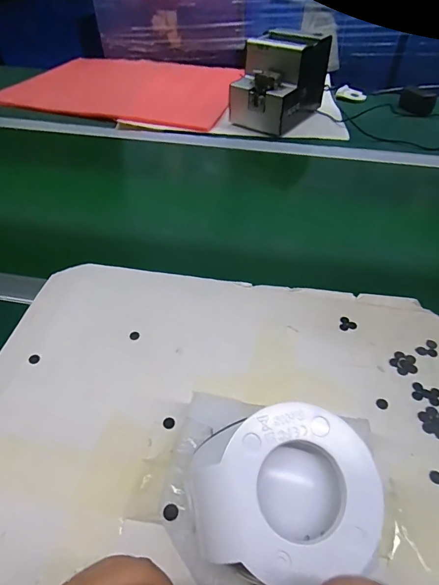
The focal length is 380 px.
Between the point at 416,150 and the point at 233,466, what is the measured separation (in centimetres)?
76.9

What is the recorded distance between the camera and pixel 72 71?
0.992m

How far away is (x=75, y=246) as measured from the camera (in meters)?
1.070

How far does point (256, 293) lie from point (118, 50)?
0.983 m

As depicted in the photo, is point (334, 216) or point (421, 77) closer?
point (421, 77)

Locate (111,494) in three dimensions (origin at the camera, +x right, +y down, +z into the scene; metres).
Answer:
(-0.086, 0.160, 0.299)

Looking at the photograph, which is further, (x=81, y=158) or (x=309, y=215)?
(x=309, y=215)

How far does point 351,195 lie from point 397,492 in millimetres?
1035

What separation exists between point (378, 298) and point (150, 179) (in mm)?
893

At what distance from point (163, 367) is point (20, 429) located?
137 millimetres

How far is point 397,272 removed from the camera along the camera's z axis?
1.139 metres

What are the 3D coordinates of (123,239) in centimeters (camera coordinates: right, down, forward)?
(-30.1, -16.6, 118.4)

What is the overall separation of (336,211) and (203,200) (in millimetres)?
437

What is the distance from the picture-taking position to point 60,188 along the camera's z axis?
37.65 inches

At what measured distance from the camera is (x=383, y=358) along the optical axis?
0.389 meters

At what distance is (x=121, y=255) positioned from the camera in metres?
1.190

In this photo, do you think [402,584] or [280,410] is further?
[402,584]

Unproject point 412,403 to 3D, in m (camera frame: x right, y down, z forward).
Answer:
(0.182, 0.105, 0.355)

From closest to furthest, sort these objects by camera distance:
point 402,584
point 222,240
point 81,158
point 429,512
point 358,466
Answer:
point 358,466 → point 402,584 → point 429,512 → point 81,158 → point 222,240

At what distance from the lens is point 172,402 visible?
1.156ft

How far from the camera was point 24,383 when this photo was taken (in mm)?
368

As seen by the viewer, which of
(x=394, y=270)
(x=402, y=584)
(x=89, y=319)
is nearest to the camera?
(x=402, y=584)

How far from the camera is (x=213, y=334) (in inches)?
15.79
